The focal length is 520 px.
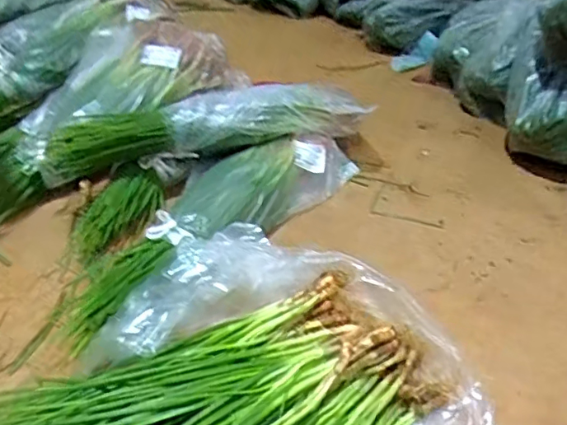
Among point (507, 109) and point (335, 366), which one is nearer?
point (335, 366)

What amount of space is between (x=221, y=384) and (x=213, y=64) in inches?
28.16

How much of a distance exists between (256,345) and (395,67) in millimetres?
1103

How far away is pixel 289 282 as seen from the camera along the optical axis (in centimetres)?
70.6

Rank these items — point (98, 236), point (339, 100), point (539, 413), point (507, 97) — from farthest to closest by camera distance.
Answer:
point (507, 97), point (339, 100), point (98, 236), point (539, 413)

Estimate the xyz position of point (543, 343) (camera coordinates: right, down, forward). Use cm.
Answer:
(37.1, 18.8, 73.7)

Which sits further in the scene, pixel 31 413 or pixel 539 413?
pixel 539 413

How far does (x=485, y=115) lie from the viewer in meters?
1.213

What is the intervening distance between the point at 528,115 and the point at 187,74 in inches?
26.48

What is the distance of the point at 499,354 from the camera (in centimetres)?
70.4

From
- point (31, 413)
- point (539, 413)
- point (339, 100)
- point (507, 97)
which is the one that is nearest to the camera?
point (31, 413)

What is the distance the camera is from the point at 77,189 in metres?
0.925

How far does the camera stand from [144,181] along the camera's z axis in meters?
0.862

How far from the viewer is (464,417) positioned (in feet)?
1.990

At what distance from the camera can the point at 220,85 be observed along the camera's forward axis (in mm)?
1141

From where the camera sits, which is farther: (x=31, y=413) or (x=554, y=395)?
(x=554, y=395)

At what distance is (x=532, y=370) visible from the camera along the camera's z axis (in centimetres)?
68.9

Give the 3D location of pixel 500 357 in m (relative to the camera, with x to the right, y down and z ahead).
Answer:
(0.294, 0.197, 0.700)

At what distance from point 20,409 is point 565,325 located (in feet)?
2.416

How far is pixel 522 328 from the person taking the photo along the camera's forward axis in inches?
30.03

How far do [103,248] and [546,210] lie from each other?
781 millimetres

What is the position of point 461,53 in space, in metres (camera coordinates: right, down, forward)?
(0.432, -0.388, 1.261)

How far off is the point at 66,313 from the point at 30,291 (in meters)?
0.128
